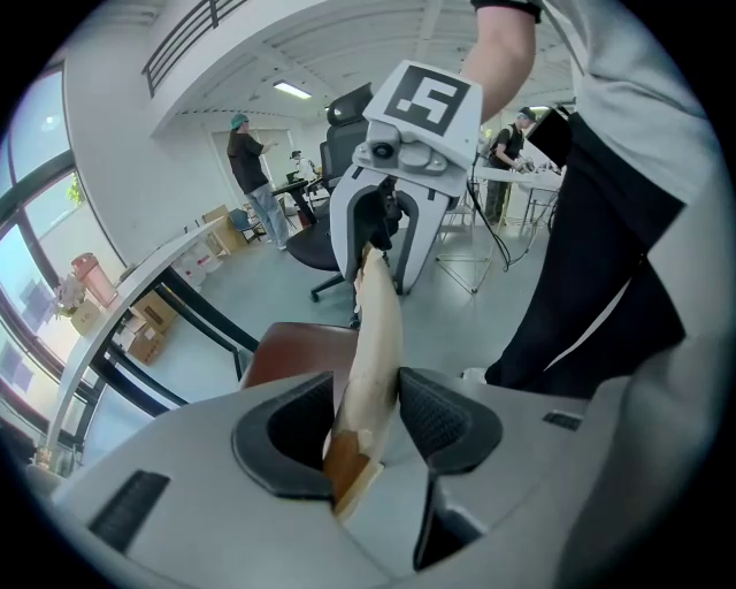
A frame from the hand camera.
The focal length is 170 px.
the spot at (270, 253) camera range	2.05 meters
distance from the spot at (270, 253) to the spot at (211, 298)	0.91 meters
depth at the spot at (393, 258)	1.46 meters
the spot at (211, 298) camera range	1.58 meters
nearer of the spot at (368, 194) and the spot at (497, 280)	the spot at (368, 194)
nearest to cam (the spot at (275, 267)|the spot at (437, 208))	the spot at (437, 208)
